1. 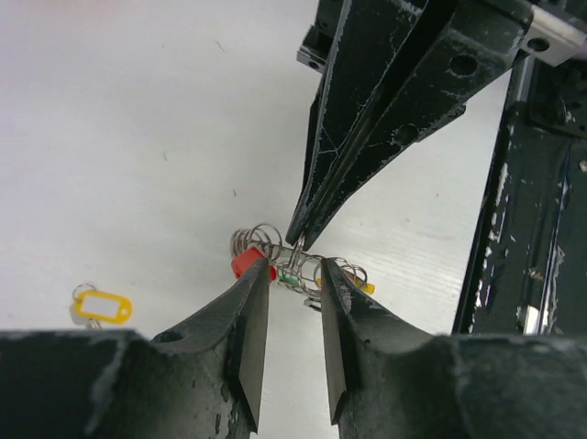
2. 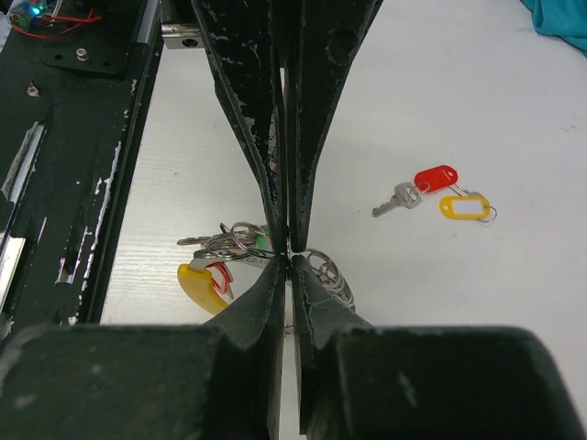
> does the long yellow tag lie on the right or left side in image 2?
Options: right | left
right
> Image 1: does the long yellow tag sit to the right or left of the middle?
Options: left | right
left
